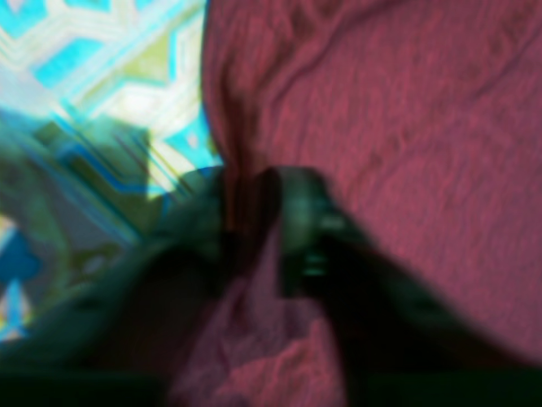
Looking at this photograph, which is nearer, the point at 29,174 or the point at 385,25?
the point at 29,174

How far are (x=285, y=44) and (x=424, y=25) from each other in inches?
2.43

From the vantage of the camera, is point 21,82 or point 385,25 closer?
point 21,82

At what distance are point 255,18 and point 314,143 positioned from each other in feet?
0.154

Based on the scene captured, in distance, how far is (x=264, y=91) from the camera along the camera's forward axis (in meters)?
0.107

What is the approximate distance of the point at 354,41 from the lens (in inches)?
4.57

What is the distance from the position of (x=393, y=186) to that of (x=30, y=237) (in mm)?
132

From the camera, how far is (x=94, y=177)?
0.096 metres

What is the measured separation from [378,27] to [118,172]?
0.358ft

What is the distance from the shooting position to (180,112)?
0.103 m

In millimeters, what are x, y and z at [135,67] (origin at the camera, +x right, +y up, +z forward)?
(-43, 43, 96)

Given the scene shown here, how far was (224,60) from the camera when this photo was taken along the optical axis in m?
0.101

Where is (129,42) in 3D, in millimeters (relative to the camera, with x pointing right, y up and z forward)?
(-44, 50, 95)

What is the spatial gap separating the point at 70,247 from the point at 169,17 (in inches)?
3.15

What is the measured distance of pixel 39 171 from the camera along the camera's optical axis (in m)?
0.090

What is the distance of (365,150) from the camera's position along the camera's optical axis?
0.124 metres

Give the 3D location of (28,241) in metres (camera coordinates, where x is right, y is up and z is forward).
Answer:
(-0.074, -0.012, 0.091)

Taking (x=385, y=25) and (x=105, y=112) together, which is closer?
(x=105, y=112)

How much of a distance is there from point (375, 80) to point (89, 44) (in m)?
0.100

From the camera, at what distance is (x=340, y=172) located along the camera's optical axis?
121 millimetres

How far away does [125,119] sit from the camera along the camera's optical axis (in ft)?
0.318
